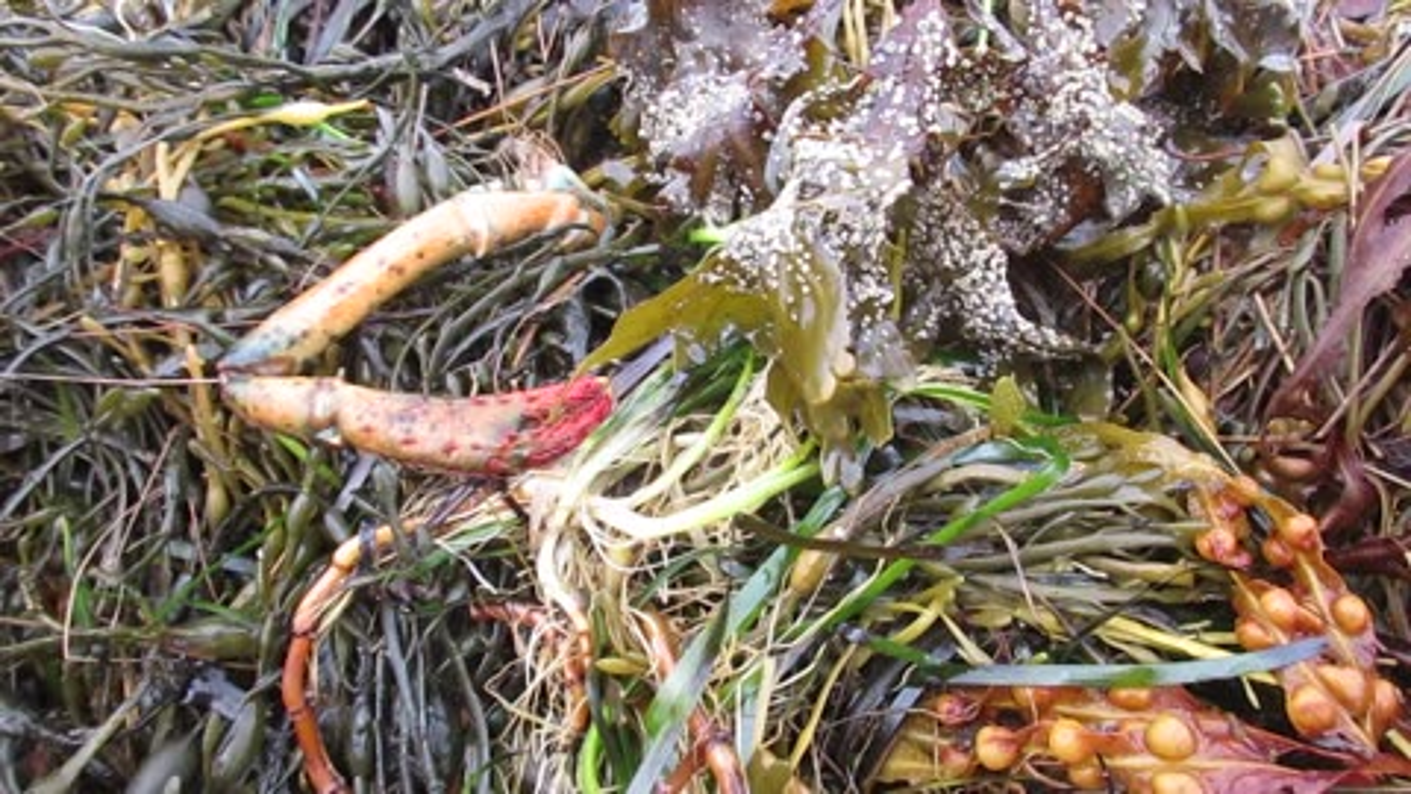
how about the crustacean leg segment at column 410, row 413, is it farther than 20cm from the camera
Reply YES or NO. YES
What's the camera's distance to point column 142, row 354? A rough figure will do. Answer in a sentence. The range from the camera to point column 142, row 354 is 42cm.
Roughly how far is point column 257, row 639 from the crustacean leg segment at column 410, row 413 in the actual scene? A rough figure will do. Answer in a sentence. The distance separating point column 257, row 639 and the crustacean leg segment at column 410, row 413 is roughly 6cm.
Calculate the distance from point column 142, row 354 to point column 645, row 498. A rough figure will do. Answer in a sentence. The distance separating point column 142, row 354 and point column 645, row 498 is roughly 11cm.
is the camera less than 66cm away from point column 257, row 639
Reply YES or NO. YES
